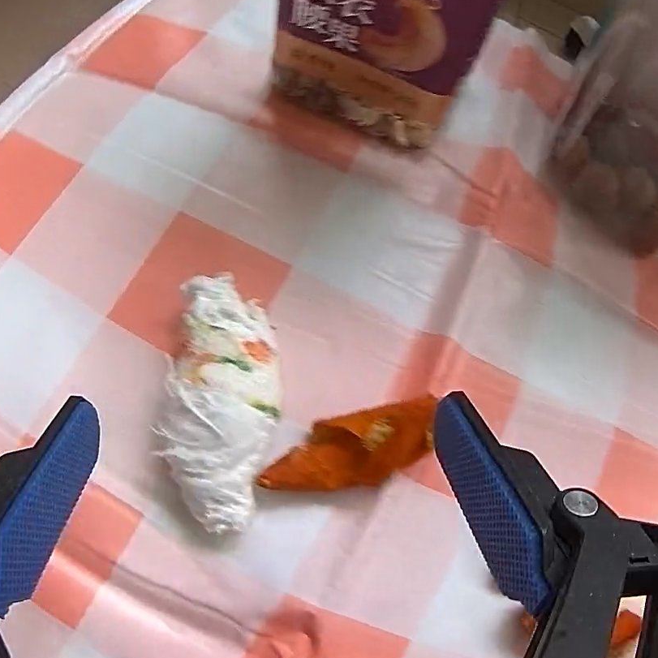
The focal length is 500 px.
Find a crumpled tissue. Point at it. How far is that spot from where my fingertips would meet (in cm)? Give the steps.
Where the fingertips would meet: at (265, 403), depth ≈ 13.1 cm
Crumpled tissue: at (218, 397), depth ≈ 15.1 cm
Ahead = object depth − fingertip depth = 15.1 − 13.1 = 2.0 cm
Right of the fingertips ≈ -1.5 cm
Down from the fingertips ≈ 0.4 cm
Straight-line distance = √(ahead² + right² + down²) = √(2.0² + (-1.5)² + 0.4²) = 2.5 cm
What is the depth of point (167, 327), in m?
0.19
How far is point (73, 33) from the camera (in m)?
0.68
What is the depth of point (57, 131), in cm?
23.6
